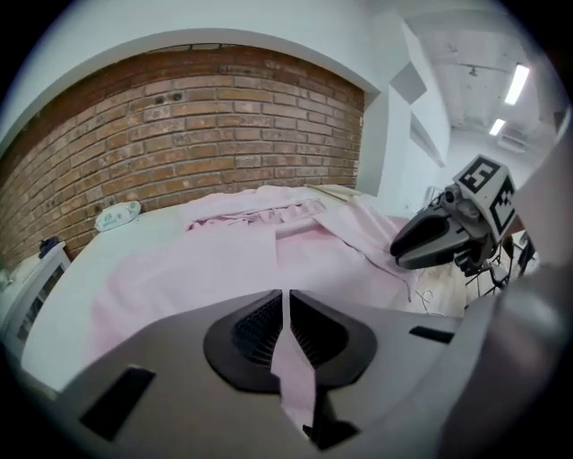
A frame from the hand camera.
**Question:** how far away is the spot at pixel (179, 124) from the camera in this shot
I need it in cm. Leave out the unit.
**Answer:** 35.7

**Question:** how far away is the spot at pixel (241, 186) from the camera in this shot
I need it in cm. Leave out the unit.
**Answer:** 58.4

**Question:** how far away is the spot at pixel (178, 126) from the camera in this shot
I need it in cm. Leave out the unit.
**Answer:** 36.0

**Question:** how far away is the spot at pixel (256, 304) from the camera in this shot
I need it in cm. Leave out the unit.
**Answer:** 8.0

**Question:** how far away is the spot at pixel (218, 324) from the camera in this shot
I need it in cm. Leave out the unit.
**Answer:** 5.2

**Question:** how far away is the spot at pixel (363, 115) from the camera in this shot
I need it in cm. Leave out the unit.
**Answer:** 70.6

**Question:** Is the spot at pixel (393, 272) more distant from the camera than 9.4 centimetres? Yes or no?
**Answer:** Yes.

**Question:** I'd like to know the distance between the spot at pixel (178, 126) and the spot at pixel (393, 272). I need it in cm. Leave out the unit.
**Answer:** 75.0

